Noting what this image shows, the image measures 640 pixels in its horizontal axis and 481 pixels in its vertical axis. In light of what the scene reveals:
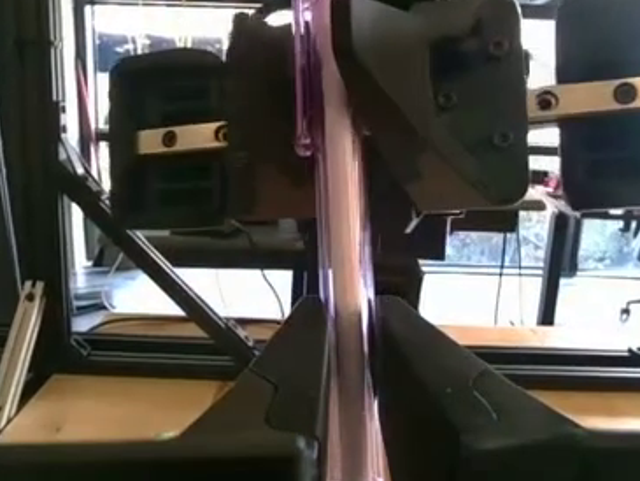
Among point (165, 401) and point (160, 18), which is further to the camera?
point (160, 18)

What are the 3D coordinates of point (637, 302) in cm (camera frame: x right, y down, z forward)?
(173.5, 33.9, 315.2)

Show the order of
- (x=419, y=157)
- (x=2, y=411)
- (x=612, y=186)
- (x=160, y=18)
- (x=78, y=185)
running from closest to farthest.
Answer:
(x=419, y=157)
(x=612, y=186)
(x=2, y=411)
(x=78, y=185)
(x=160, y=18)

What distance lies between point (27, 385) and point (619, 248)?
335.8 centimetres

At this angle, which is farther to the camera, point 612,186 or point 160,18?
point 160,18

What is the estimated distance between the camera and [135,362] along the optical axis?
2.079 ft

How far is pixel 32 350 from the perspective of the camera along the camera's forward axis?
0.573m

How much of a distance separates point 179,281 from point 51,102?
8.84 inches

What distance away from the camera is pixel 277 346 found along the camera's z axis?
0.082 meters

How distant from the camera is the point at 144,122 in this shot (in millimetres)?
180

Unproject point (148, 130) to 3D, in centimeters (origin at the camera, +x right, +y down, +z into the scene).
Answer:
(-5.5, -3.5, 17.8)

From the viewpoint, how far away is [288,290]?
99.5cm

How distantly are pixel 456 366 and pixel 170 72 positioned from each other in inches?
5.56

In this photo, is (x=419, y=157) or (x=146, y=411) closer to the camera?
(x=419, y=157)

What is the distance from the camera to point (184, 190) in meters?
0.181

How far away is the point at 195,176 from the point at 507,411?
0.448 ft

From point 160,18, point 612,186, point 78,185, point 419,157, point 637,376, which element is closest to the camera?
point 419,157

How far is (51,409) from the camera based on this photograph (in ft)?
1.828

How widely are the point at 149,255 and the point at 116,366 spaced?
0.447ft

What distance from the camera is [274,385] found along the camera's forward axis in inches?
2.77

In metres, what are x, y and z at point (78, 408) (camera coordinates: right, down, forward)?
(-0.243, 0.167, 0.563)

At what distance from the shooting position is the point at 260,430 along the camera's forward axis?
0.059 meters

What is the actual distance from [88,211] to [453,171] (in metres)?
0.520
